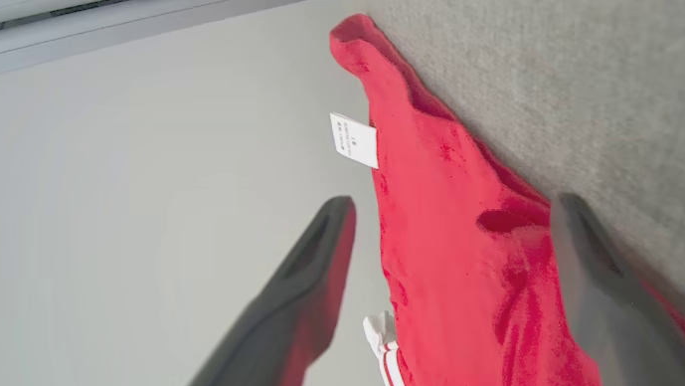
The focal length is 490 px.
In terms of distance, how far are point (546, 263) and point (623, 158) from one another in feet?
0.139

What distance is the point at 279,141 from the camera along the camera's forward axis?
2.144 ft

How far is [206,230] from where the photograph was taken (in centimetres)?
69.8

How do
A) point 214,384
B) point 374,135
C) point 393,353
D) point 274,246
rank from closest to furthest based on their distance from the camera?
point 214,384
point 374,135
point 393,353
point 274,246

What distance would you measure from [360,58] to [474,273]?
4.17 inches

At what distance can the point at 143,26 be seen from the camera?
538 mm

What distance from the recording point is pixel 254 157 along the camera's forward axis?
0.656 m

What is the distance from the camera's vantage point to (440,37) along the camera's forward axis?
5.87 inches

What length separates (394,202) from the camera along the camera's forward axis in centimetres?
24.6

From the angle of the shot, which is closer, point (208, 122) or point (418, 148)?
point (418, 148)

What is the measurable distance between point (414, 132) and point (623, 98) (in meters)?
0.098

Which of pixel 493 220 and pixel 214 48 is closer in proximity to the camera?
pixel 493 220

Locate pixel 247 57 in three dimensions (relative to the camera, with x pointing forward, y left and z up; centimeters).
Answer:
(58.1, 10.5, 15.3)

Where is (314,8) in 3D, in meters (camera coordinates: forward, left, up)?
(0.570, 0.031, 0.210)

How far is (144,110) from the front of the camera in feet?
1.925

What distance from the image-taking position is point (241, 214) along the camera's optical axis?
70.1 centimetres

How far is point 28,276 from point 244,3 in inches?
16.16

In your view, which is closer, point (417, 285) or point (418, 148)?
point (418, 148)

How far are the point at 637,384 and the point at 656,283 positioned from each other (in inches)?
1.42

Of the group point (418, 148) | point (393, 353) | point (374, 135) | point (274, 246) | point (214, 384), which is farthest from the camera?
point (274, 246)

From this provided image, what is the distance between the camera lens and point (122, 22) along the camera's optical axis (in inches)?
20.94

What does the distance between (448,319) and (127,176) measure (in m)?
0.503

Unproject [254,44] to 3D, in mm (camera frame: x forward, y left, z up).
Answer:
(575, 97, 167)
